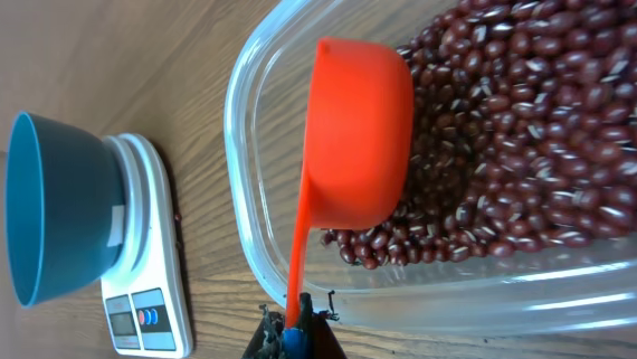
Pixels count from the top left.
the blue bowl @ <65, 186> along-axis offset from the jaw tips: 6.8 inches
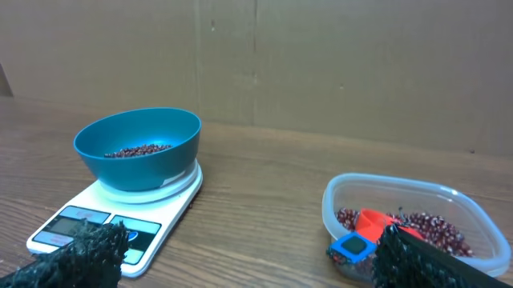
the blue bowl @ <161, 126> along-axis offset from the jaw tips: 13.5 inches
